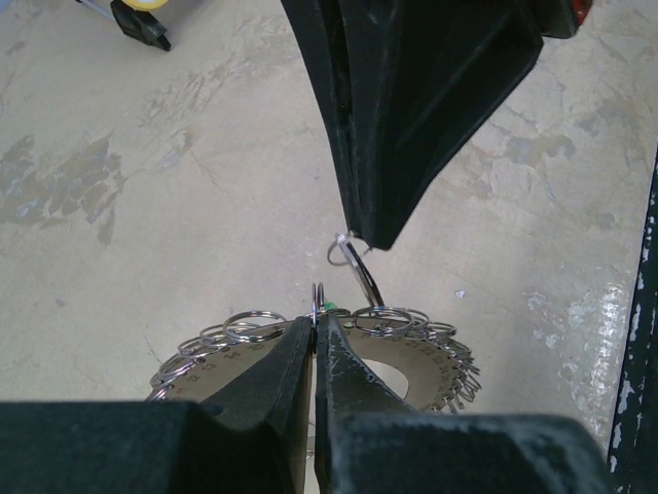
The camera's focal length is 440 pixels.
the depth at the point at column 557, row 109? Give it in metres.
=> It's roughly 0.328 metres from the lens.
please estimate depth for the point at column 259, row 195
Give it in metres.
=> Approximately 0.343 metres.
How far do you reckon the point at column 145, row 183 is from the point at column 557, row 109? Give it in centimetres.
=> It comes to 33.1 centimetres.
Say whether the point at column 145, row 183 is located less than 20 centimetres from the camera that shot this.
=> nope
